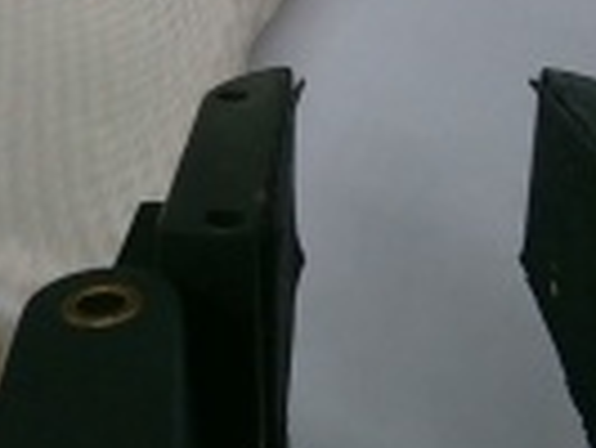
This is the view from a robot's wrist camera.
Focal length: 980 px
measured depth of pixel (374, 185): 16.9 cm
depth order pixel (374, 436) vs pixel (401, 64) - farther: pixel (401, 64)
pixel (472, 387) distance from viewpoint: 15.1 cm
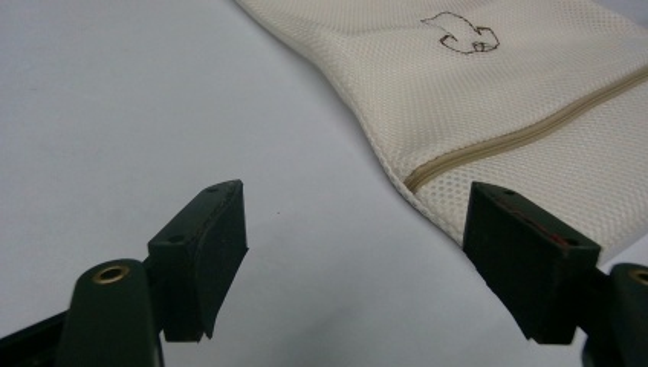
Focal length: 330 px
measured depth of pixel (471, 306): 14.8 cm
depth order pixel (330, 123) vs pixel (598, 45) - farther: pixel (598, 45)
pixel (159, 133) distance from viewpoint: 19.9 cm
